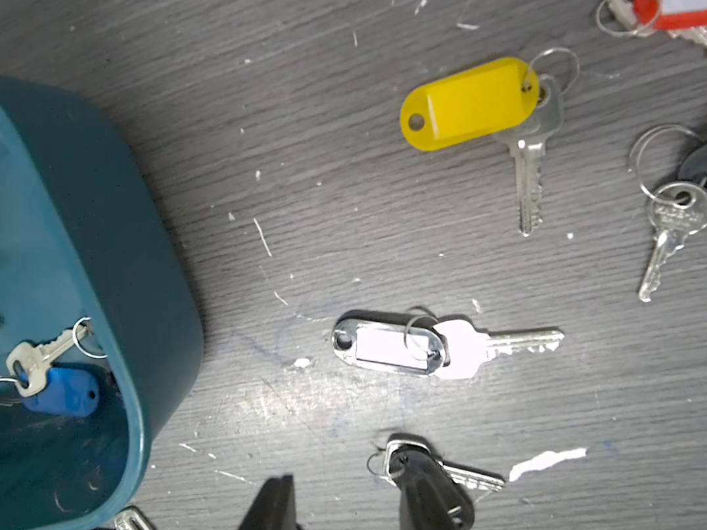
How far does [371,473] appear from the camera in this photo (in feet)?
0.699

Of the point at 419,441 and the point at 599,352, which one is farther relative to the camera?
the point at 419,441

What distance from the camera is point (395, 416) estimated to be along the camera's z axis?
20.2 centimetres

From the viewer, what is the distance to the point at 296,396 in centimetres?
21.0

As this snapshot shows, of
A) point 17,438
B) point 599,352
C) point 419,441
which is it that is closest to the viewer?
point 599,352

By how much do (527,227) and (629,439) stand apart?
9.3cm

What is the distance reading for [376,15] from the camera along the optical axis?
6.22 inches

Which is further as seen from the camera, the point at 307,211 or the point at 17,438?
the point at 17,438

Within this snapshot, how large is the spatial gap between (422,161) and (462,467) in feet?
0.419

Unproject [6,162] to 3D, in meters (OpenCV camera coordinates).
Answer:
(-0.161, -0.045, 0.206)

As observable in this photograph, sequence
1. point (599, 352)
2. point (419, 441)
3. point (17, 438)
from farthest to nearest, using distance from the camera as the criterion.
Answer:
1. point (17, 438)
2. point (419, 441)
3. point (599, 352)

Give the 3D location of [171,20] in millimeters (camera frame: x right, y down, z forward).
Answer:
(-73, -92, 175)

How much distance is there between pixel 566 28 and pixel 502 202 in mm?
59

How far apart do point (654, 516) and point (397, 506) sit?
0.358 ft

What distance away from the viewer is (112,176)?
16.7 centimetres

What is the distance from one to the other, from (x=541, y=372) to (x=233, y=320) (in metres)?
0.136

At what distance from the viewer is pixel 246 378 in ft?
0.703

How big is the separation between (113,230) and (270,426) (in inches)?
4.48

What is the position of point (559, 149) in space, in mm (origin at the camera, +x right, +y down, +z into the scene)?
(75, -39, 157)

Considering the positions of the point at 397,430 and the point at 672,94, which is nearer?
the point at 672,94

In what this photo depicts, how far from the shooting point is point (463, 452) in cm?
20.0

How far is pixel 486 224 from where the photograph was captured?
17.0 centimetres

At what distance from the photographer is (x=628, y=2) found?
0.140 meters
